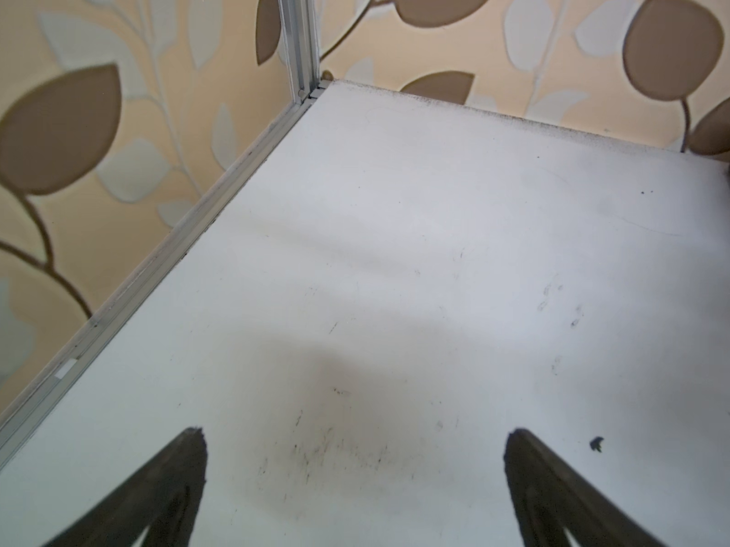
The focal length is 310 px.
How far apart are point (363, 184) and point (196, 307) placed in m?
0.190

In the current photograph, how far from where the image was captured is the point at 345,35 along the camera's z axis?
421mm

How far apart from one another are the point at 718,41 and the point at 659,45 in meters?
0.047

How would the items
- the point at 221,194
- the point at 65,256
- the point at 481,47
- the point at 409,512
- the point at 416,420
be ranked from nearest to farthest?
1. the point at 409,512
2. the point at 416,420
3. the point at 65,256
4. the point at 221,194
5. the point at 481,47

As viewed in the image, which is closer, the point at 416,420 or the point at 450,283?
the point at 416,420

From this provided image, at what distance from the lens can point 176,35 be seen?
26.8cm

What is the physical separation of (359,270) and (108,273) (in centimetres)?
22.7

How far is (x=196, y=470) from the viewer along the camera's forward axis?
0.089 m

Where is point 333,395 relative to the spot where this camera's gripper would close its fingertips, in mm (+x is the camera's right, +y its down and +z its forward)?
(-19, 25, 106)

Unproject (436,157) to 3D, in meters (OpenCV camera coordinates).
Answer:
(0.080, -0.122, 0.345)

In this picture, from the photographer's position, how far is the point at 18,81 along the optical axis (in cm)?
18.1

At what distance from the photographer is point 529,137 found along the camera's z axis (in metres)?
0.373

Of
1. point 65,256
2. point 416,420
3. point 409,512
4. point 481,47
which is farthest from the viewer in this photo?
point 481,47

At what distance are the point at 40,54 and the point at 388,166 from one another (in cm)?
27.5

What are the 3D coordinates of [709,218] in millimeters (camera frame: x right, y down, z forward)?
(337, -51, 306)

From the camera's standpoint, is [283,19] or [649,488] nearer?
[649,488]

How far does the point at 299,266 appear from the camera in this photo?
0.258 m

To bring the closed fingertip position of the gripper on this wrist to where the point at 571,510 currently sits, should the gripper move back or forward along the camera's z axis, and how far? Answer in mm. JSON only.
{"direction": "back", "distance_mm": 27}

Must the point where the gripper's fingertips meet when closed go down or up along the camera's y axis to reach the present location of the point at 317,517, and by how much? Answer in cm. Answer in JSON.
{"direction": "down", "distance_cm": 7.5}

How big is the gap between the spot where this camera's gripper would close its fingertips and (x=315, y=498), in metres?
0.105

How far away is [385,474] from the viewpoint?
179mm

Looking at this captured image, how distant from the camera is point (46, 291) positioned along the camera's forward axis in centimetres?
22.7

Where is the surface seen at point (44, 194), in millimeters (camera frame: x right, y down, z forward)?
(-225, -52, 209)

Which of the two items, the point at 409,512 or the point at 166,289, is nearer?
the point at 409,512

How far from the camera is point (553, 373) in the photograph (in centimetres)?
21.5

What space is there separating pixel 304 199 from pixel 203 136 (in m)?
0.140

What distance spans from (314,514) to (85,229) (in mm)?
264
